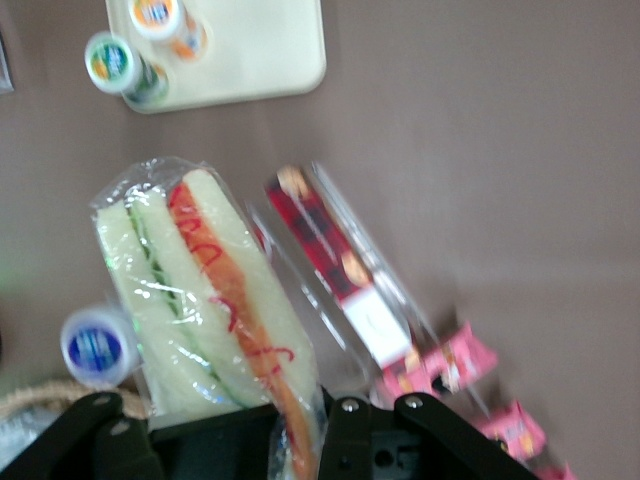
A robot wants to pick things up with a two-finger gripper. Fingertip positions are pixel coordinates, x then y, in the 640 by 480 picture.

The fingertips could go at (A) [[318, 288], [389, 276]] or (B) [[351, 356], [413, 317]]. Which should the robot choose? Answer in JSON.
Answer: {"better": "A", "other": "off_balance"}

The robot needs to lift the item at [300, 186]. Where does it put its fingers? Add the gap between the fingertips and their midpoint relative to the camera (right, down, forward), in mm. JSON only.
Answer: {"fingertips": [[319, 284], [370, 252]], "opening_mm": 67, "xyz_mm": [22, 30, 420]}

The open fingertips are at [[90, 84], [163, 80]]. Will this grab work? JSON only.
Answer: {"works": true}

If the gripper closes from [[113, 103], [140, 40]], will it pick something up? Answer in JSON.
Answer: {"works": true}

